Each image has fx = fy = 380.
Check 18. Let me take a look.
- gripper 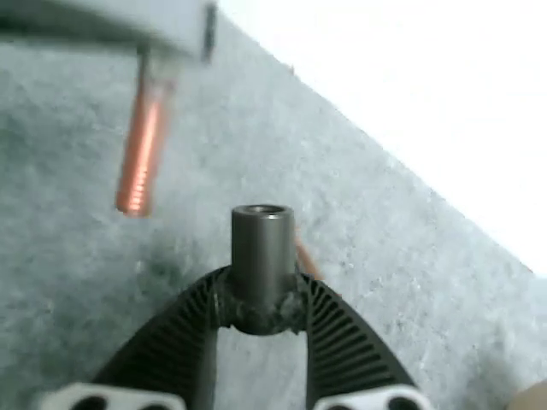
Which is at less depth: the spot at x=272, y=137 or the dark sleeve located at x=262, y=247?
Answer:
The dark sleeve located at x=262, y=247
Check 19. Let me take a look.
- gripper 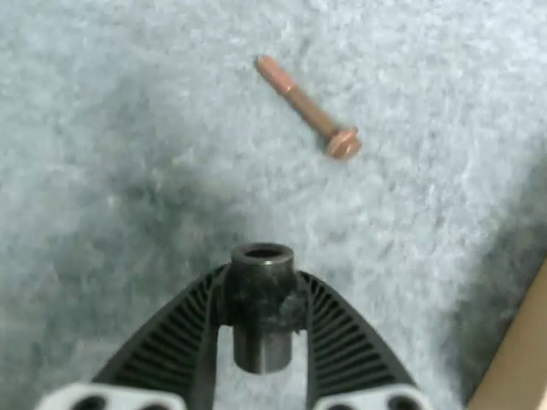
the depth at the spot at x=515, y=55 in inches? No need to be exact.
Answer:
9 inches
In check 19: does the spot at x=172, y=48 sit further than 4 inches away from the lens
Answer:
Yes
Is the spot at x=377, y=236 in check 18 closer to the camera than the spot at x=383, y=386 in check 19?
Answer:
No
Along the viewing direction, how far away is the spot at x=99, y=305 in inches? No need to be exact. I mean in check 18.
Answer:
6 inches
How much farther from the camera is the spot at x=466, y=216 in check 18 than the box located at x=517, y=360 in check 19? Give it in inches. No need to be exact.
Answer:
10 inches
